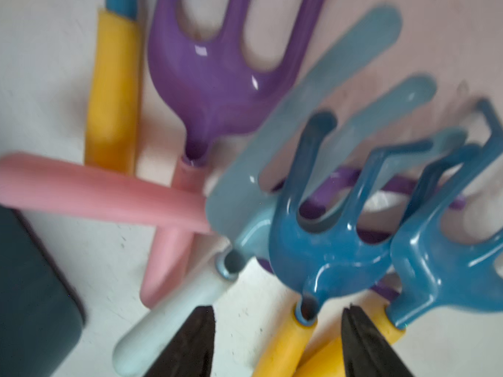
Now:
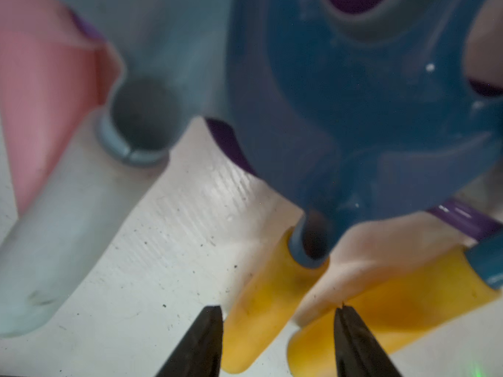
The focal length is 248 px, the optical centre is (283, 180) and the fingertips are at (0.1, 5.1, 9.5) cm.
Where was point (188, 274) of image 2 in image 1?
[228, 337]
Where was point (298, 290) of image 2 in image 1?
[301, 340]
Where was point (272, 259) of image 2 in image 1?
[285, 322]
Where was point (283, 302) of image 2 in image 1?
[293, 348]
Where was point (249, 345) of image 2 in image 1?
out of view
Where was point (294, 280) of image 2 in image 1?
[299, 334]
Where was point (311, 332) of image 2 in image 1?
[304, 371]
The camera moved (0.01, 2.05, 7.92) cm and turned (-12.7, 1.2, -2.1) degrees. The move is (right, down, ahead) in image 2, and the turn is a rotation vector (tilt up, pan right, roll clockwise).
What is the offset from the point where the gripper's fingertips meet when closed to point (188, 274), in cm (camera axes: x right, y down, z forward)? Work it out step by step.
Match in image 1: (228, 337)
Lens distortion: small
Without the rotation = (228, 337) rotated by (12.7, -1.2, 2.1) degrees = (224, 267)
Parallax in x = 224 - 188 = 36 px
Pixels from centre = 224 - 283 = -59 px
Depth = (focal length * move right - pixels from centre * move ahead) / parallax = (248 * 0.01 - (-59) * 7.92) / 36 = (2.48 - (-467.28)) / 36 = 469.76 / 36 = 13.0 cm
Right of the camera ≈ -5.0 cm
Down from the camera ≈ 4.6 cm
From the fingertips = (right, down, depth) - fingertips = (-5.0, 4.6, 13.0) - (0.1, 5.1, 9.5) = (-5.1, -0.5, 3.5) cm
If I closed now, would that point be between the fingertips? no
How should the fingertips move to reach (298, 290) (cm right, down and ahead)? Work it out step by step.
Match in image 1: (301, 340)
Lens distortion: small, but non-square pixels can throw off triangulation
Depth by eye ≈ 8.6 cm
Right of the camera ≈ 0.5 cm
Down from the camera ≈ 3.6 cm
From the fingertips = (right, down, depth) - fingertips = (0.5, 3.6, 8.6) - (0.1, 5.1, 9.5) = (0.4, -1.5, -0.9) cm
If I closed now, would that point be between the fingertips? maybe
